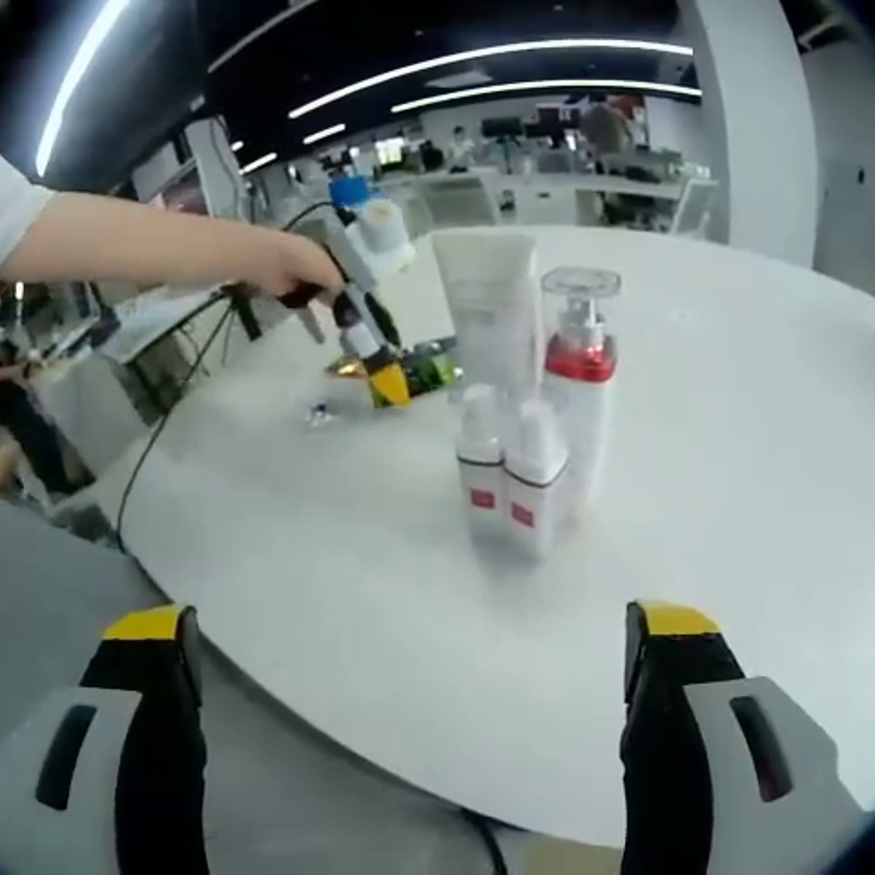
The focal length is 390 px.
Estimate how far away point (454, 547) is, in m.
0.26
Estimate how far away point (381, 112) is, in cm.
360.6
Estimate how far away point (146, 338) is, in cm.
50.5
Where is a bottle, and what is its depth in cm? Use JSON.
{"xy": [536, 451], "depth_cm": 17.8}
